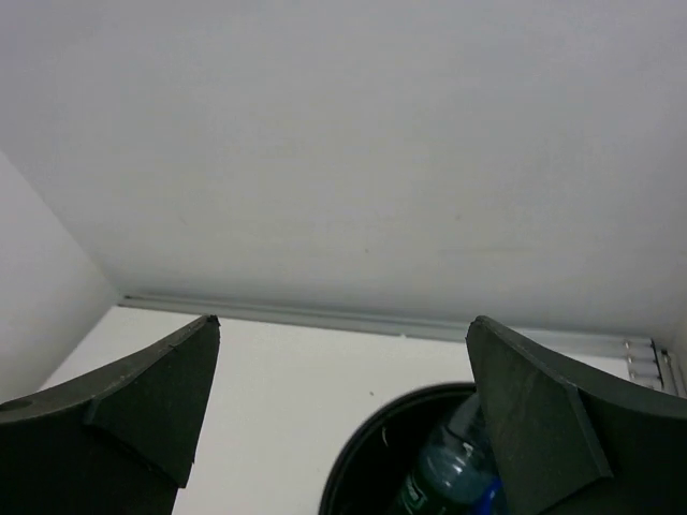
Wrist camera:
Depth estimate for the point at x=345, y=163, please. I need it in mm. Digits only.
660

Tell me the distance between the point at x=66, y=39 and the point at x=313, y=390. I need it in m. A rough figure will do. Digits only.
0.70

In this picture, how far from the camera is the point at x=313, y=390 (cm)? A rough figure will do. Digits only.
74

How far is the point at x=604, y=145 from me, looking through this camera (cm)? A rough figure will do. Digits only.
52

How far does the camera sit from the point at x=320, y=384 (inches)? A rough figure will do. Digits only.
29

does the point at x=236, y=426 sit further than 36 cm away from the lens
yes

